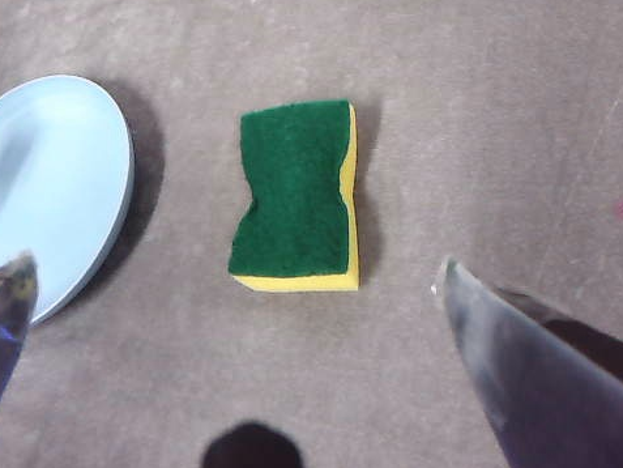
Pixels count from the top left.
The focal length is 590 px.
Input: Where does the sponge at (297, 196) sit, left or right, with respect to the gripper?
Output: right
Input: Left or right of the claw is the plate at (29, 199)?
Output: left
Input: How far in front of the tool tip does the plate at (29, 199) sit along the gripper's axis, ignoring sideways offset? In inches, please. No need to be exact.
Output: 11
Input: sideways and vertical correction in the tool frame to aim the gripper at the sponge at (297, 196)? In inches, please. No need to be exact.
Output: right by 1, down by 2
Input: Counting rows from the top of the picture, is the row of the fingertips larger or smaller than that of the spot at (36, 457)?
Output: smaller
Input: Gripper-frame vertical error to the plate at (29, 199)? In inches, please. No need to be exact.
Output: down by 4
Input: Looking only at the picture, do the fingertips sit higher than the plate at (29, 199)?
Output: no
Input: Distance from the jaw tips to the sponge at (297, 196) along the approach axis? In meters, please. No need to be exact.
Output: 0.17
